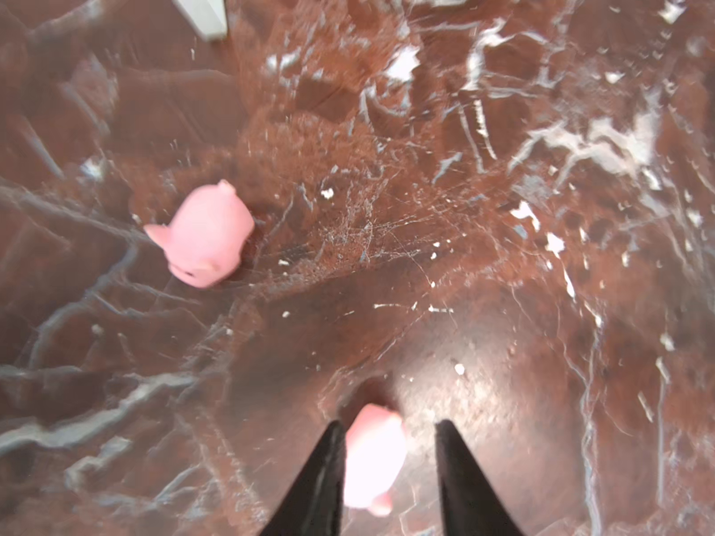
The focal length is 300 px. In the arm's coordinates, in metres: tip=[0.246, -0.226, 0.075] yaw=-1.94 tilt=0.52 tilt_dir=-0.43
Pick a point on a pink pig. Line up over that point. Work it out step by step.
Pink pig: pixel (371, 457)
Where the gripper would land: (383, 375)
Gap right in the picture ≈ -0.006 m
Gap up in the picture ≈ -0.026 m
Picture right, in the arm's axes = (cos(yaw), sin(yaw)) = (cos(-1.94), sin(-1.94)) = (-0.361, -0.933)
Picture up, in the arm's axes = (-sin(yaw), cos(yaw)) = (0.933, -0.361)
Move = gap right * picture right + gap up * picture up = -0.006 * (-0.361, -0.933) + (-0.026) * (0.933, -0.361) = (-0.022, 0.015) m
Target = tip + move = (0.246, -0.226) + (-0.022, 0.015) = (0.224, -0.211) m
Distance to move = sqrt((-0.022)^2 + 0.015^2) = 0.027 m
Lined up before moving (within 0.02 m)? 0.027 >= 0.02, so no
